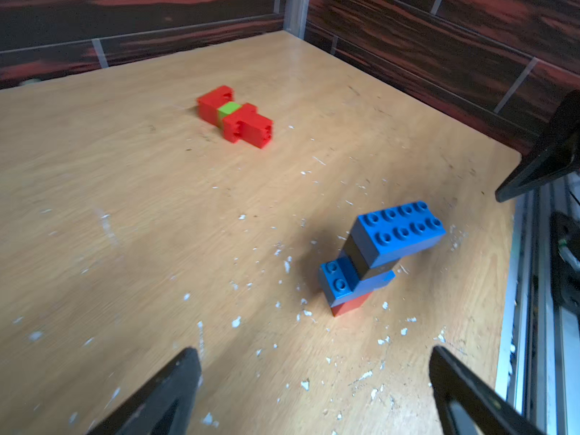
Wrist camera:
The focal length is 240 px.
distance camera the spot at x=357, y=414
(Unit: cm)
I'd estimate 19.7 cm.

Camera-to-spot at x=150, y=207 range, in cm?
About 28.6 cm from the camera.

How far does the spot at x=520, y=113 lie from the point of view of this shot, in cm?
Somewhere near 49.4 cm.

Work out how far the spot at x=561, y=330 is from the camera's viewpoint. (Unit: cm)
The spot at x=561, y=330 sits about 27.0 cm away.

Please estimate how far the spot at x=377, y=64 lies from the spot at x=561, y=330. (Unit: cm)
About 62.8 cm.

How far into the scene is the spot at x=169, y=371, counting from the camera, in cm?
I'd estimate 8.1 cm.

Distance of the spot at x=357, y=414 relative to the spot at x=19, y=32, in cm?
Around 58.0 cm.

If I drew a straight line from the spot at x=169, y=371 to the spot at x=520, y=113, how long would it be, in cm?
That's roughly 72.9 cm.

